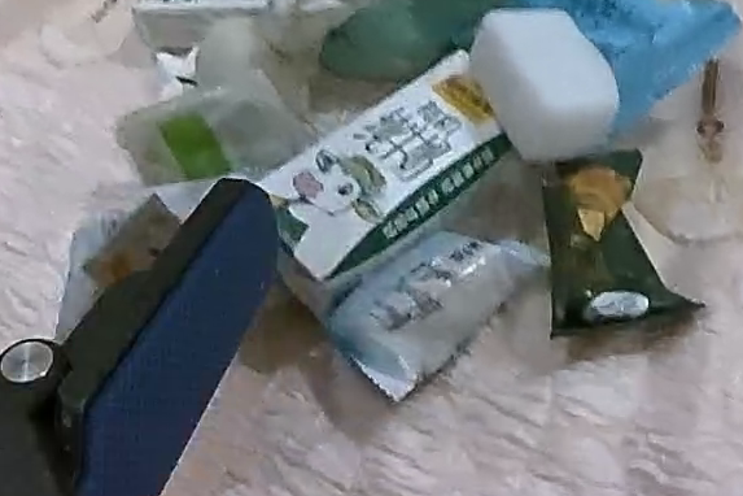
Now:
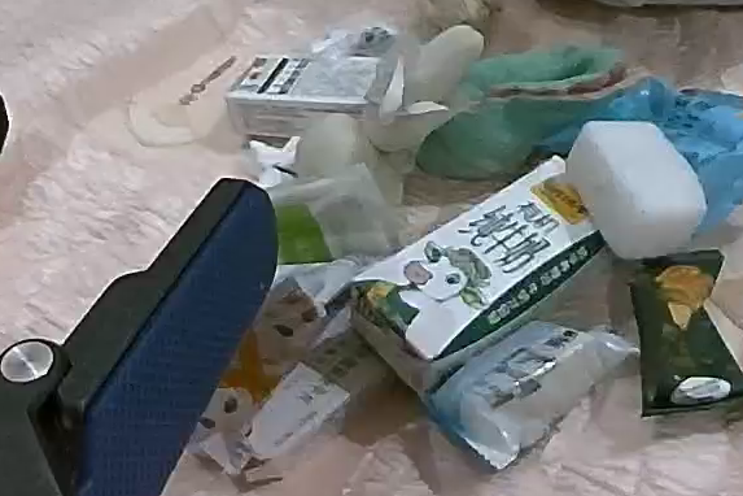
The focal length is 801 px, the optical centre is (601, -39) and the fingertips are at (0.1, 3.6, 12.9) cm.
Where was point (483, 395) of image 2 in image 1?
[378, 317]
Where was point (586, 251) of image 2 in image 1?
[492, 153]
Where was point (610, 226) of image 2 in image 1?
[515, 126]
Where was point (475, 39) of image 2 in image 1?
out of view
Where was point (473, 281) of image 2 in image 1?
[367, 190]
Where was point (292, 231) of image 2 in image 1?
[190, 145]
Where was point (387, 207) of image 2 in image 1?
[286, 113]
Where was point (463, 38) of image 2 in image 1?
out of view
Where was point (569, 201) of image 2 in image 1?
[474, 100]
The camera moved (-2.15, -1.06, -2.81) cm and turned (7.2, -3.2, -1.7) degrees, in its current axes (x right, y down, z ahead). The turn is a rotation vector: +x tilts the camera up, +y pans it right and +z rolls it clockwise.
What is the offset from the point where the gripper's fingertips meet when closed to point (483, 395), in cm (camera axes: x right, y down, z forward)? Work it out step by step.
In image 1: (378, 317)
Lens distortion: too large to triangulate
Depth ≈ 25.0 cm
Right of the camera ≈ -4.1 cm
Down from the camera ≈ 15.2 cm
From the fingertips = (right, down, depth) - fingertips = (-4.1, 15.2, 25.0) - (0.1, 3.6, 12.9) = (-4.2, 11.6, 12.1) cm
Is that point where the fingertips would close? no
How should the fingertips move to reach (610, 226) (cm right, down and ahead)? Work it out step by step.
In image 1: (515, 126)
Lens distortion: small
Without the rotation = (515, 126) rotated by (-7.2, 3.2, 1.7) degrees = (551, 231)
Shift in x = 551 - 610 = -59 px
Pixels from centre = 551 - 601 = -50 px
Depth = (focal length * move right - pixels from centre * move ahead) / shift = (801 * (-2.15) - (-50) * (-2.81)) / (-59) = (-1722.15 - 140.5) / (-59) = -1862.65 / (-59) = 31.6 cm
Right of the camera ≈ 0.4 cm
Down from the camera ≈ 10.8 cm
From the fingertips = (right, down, depth) - fingertips = (0.4, 10.8, 31.6) - (0.1, 3.6, 12.9) = (0.3, 7.2, 18.7) cm
Is that point where the fingertips would close? no
